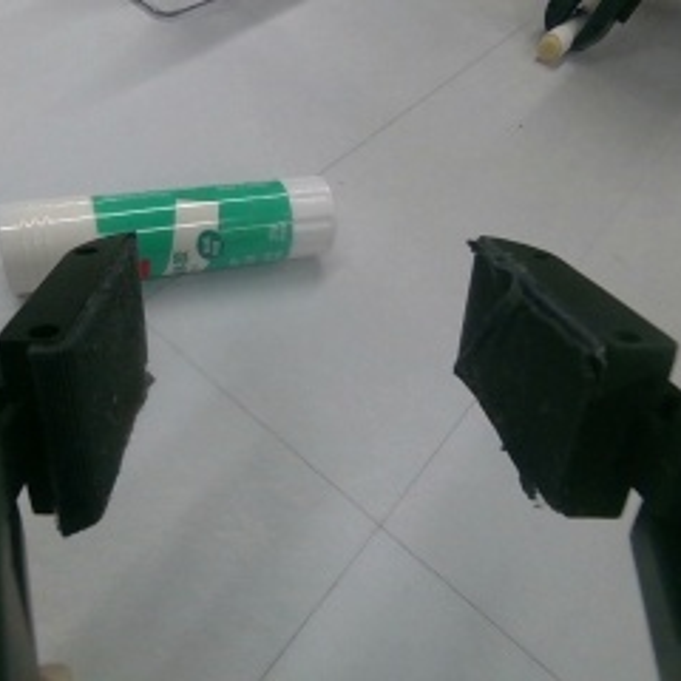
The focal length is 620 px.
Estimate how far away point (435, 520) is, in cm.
15.9
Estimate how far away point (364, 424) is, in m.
0.172
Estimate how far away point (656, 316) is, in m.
0.211
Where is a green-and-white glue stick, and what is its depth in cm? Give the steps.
Pixel: (228, 225)
Endpoints: (4, 249), (334, 216)
Size in pixels = √((334 - 4)² + (249 - 216)²) = 332 px
True size ≈ 9.4 cm
Distance = focal length · true size / size in pixels = 620 · 9.4 / 332 = 17.6 cm
